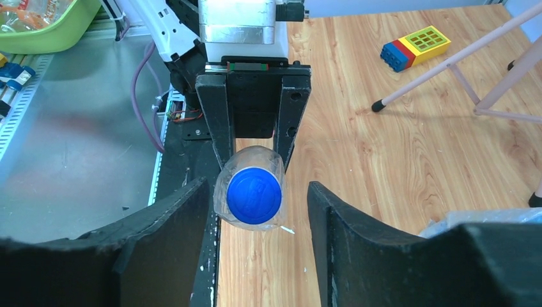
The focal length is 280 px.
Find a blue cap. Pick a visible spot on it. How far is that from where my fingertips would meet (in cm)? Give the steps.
Where the fingertips would meet: pixel (257, 185), depth ~ 14.9 cm
Blue cap: pixel (254, 192), depth ~ 14.3 cm
Ahead = object depth - fingertip depth = 14.3 - 14.9 = -0.6 cm
Right of the fingertips ~ -0.1 cm
Down from the fingertips ~ 0.3 cm
Straight-line distance = sqrt(ahead**2 + right**2 + down**2) = sqrt((-0.6)**2 + (-0.1)**2 + 0.3**2) = 0.7 cm
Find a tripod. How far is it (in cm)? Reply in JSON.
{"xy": [520, 66], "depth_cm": 41.4}
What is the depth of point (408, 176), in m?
0.491
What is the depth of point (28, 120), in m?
0.616
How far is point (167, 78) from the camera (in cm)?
65.0
